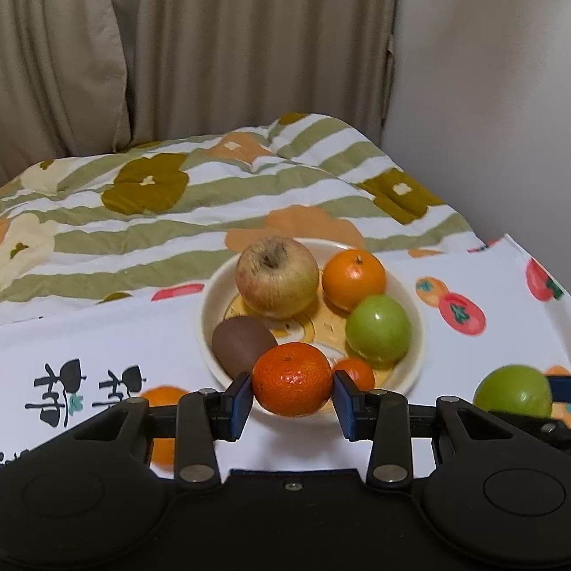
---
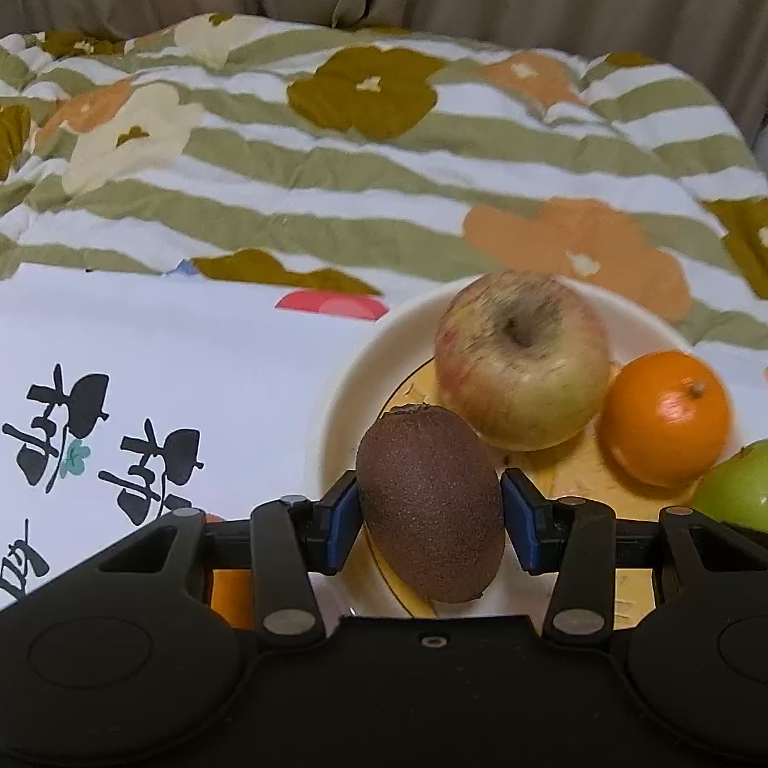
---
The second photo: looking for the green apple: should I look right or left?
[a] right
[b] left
a

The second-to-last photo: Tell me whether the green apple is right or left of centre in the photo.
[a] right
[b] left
a

